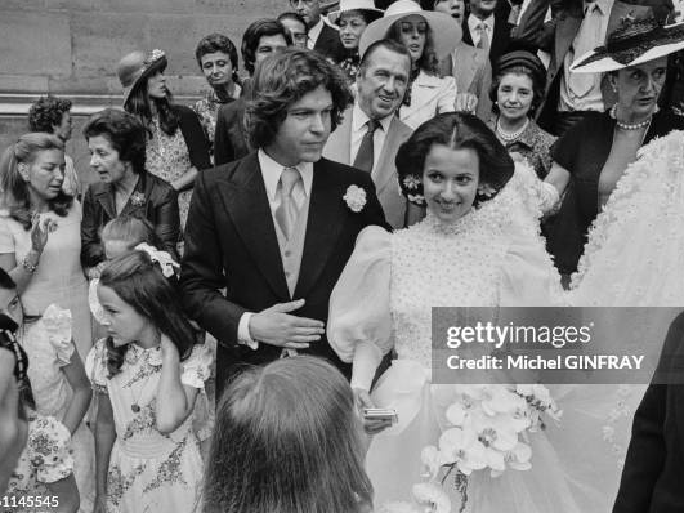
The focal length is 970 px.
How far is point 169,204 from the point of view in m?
4.92

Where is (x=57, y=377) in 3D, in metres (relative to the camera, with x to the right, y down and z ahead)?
(-1.23, 0.52, 4.22)

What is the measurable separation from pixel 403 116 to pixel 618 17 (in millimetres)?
1198

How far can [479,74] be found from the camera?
5691mm

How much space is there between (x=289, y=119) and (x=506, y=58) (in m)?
1.93

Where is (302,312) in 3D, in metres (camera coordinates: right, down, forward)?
(-0.14, 0.20, 3.40)

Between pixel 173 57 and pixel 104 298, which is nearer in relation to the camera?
pixel 104 298

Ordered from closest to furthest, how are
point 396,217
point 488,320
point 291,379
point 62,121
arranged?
point 291,379, point 488,320, point 396,217, point 62,121

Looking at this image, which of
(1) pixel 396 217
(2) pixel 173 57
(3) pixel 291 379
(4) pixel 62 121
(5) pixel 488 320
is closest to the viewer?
(3) pixel 291 379

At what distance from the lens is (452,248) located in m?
3.45

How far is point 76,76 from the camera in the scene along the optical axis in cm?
772

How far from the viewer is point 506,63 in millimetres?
4905

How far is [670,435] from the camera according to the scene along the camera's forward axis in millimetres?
2120

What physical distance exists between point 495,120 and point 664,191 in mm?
1649

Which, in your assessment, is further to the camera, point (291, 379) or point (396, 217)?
point (396, 217)

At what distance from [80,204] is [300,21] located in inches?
84.2

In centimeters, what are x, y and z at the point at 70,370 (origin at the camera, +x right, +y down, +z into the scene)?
(-115, 48, 414)

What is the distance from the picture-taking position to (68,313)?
13.8 ft

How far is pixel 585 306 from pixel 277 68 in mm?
1438

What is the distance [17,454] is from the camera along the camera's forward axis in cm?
284

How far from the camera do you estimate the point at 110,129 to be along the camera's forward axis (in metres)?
4.86

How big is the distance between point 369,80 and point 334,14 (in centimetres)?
267

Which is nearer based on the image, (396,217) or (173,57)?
(396,217)
